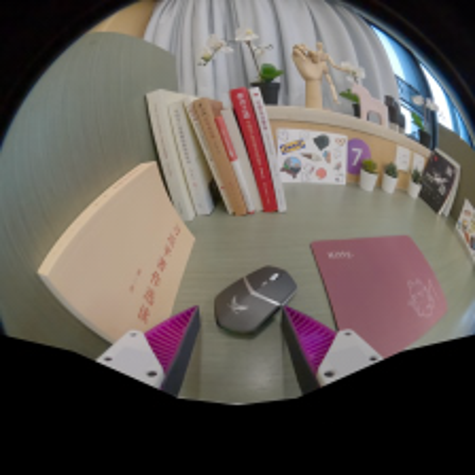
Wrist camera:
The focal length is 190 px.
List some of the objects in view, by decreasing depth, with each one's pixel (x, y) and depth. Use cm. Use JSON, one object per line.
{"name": "small potted succulent", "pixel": [367, 177], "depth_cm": 41.8}
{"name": "white book", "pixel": [198, 174], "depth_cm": 32.6}
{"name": "white book", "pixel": [227, 115], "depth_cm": 25.9}
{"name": "red book", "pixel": [242, 104], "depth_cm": 24.4}
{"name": "brown book", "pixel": [204, 109], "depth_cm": 24.2}
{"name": "white book", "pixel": [255, 94], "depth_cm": 23.1}
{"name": "white book", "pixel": [157, 102], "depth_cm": 21.9}
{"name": "black computer mouse", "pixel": [255, 297], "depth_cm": 19.0}
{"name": "beige book", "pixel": [119, 268], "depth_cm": 14.8}

